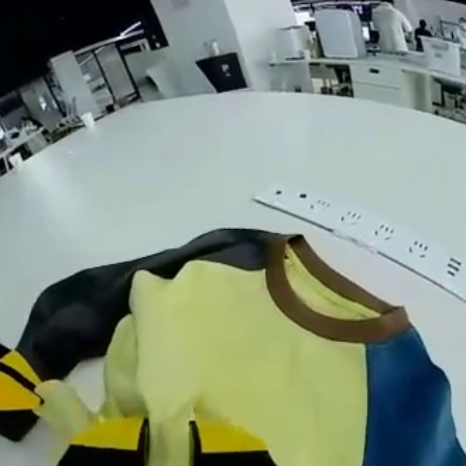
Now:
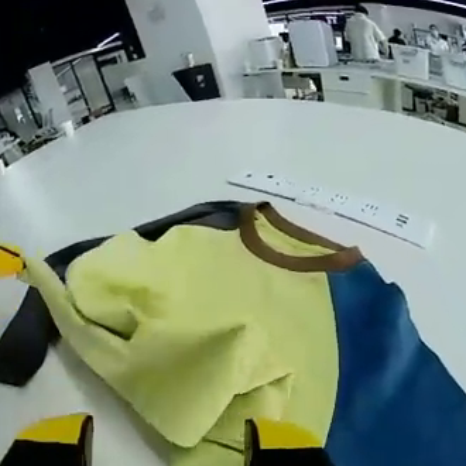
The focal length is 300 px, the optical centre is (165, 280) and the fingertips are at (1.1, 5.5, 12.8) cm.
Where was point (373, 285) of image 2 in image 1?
[417, 364]
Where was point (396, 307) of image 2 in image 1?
[438, 398]
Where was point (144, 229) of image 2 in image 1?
[161, 261]
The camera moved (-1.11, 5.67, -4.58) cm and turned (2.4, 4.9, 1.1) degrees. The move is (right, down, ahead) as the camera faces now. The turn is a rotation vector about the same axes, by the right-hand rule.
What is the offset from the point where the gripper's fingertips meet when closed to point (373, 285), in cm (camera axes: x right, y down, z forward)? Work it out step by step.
Same point in image 1: (417, 364)
Lens distortion: too large to triangulate
Depth by eye ≈ 21.0 cm
Right of the camera ≈ 17.7 cm
Down from the camera ≈ 0.4 cm
Offset = (right, down, depth) − fingertips = (17.7, 0.4, 21.0) − (1.1, 5.5, 12.8) = (16.6, -5.1, 8.2) cm
Between the fingers? no
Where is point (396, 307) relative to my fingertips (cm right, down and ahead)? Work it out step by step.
Same point in image 1: (438, 398)
Lens distortion: too large to triangulate
Depth by eye ≈ 18.0 cm
Right of the camera ≈ 17.8 cm
Down from the camera ≈ 2.0 cm
Offset = (right, down, depth) − fingertips = (17.8, 2.0, 18.0) − (1.1, 5.5, 12.8) = (16.7, -3.5, 5.2) cm
Between the fingers? no
